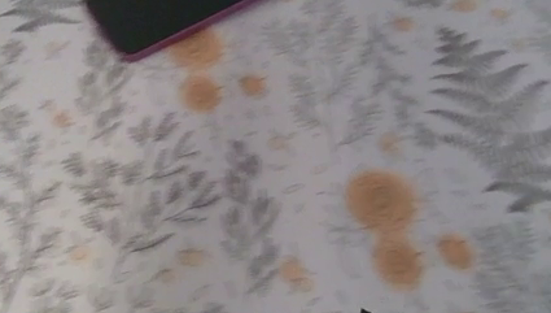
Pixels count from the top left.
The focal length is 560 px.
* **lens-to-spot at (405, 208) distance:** 37.9 cm
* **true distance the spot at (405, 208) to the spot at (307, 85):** 11.0 cm
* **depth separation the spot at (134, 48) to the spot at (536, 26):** 7.5 cm
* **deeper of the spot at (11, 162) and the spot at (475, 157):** the spot at (475, 157)
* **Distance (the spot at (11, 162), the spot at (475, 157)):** 31.5 cm
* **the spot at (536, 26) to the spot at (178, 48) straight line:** 28.3 cm
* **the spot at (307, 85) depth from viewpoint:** 41.2 cm
